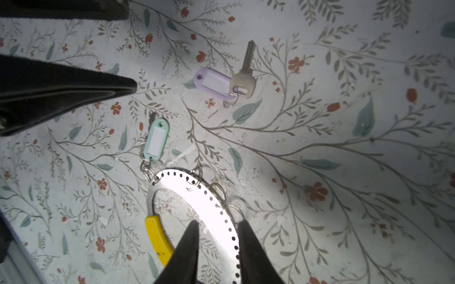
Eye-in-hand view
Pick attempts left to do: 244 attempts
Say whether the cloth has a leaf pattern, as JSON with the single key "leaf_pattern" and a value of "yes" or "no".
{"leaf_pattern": "yes"}
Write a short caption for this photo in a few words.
Key tags on a floral cloth
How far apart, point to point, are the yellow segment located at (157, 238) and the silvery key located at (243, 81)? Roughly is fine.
0.18 meters.
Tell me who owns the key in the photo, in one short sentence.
I can't tell from the photo who owns the key.
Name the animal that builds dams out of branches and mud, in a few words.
The beaver
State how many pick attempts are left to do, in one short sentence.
There are 244 pick attempts left to do.
